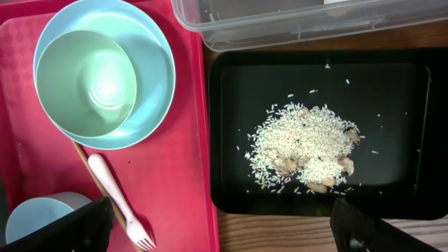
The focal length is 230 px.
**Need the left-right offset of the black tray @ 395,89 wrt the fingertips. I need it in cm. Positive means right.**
20.8

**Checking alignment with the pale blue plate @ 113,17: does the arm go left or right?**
left

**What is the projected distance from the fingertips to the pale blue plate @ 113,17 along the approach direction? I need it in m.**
0.236

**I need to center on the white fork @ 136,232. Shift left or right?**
left

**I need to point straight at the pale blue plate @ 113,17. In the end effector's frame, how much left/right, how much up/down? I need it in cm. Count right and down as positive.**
[-13.6, -7.7]

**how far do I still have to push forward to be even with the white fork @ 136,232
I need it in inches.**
6.0

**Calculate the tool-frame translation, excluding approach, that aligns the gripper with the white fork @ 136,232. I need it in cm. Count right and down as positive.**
[-12.1, 19.5]

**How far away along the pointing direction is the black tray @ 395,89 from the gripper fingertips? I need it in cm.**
19.3

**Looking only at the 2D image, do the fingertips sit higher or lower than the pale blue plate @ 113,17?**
lower

